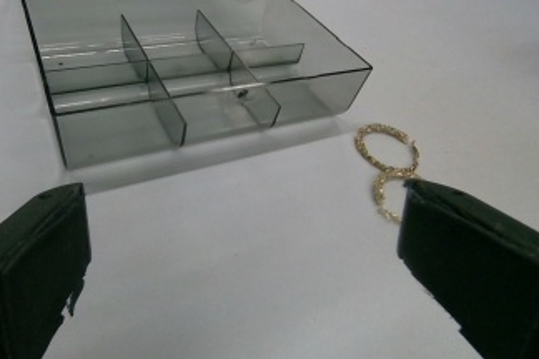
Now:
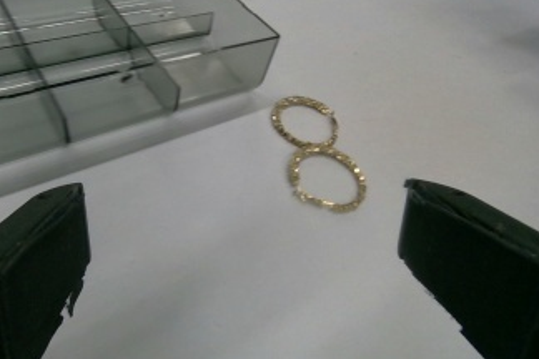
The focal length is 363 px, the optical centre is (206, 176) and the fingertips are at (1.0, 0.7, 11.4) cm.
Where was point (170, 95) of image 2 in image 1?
[268, 113]
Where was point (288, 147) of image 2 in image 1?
[371, 169]
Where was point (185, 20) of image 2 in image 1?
[277, 49]
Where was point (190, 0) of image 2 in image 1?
[281, 32]
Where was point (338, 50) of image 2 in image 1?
[417, 85]
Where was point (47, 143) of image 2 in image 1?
[160, 145]
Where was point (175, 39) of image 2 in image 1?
[266, 65]
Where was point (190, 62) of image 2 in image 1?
[284, 86]
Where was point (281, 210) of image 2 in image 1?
[365, 225]
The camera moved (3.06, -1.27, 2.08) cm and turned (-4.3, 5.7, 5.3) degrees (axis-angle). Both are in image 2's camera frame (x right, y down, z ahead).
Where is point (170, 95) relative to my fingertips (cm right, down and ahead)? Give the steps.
Match in image 1: (268, 113)
Lens distortion: small
Corrected for the turn = (268, 113) rotated by (4.3, -5.7, -5.3) degrees = (225, 82)
Shift in x = 225 − 170 = 55 px
Pixels from centre = 225 − 206 = 19 px
Depth = (focal length × move right − pixels from centre × move ahead) / shift = (363 × 3.06 − 19 × 2.08) / 55 = (1110.78 − 39.52) / 55 = 1071.26 / 55 = 19.5 cm
Right of the camera = (x − centre x) × depth / focal length = (170 − 206) × 19.5 / 363 = -1.9 cm
Down from the camera = (y − centre y) × depth / focal length = (95 − 176) × 19.5 / 363 = -4.4 cm
From the fingertips = (right, down, depth) − fingertips = (-1.9, -4.4, 19.5) − (1.0, 0.7, 11.4) = (-2.9, -5.1, 8.1) cm
Between the fingers? no
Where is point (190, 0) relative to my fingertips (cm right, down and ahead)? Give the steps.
Match in image 1: (281, 32)
Lens distortion: small
Corrected for the turn = (281, 32) rotated by (4.3, -5.7, -5.3) degrees = (231, -3)
Shift in x = 231 − 190 = 41 px
Pixels from centre = 231 − 206 = 25 px
Depth = (focal length × move right − pixels from centre × move ahead) / shift = (363 × 3.06 − 25 × 2.08) / 41 = (1110.78 − 52) / 41 = 1058.78 / 41 = 25.8 cm
Right of the camera ≈ -1.2 cm
Down from the camera ≈ -12.7 cm
From the fingertips = (right, down, depth) − fingertips = (-1.2, -12.7, 25.8) − (1.0, 0.7, 11.4) = (-2.2, -13.4, 14.4) cm
Between the fingers? no
